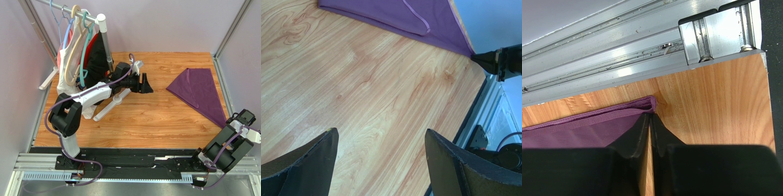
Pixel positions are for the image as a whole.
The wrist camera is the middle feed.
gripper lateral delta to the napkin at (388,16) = 0.9 cm to the right.
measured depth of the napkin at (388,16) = 36.2 cm.
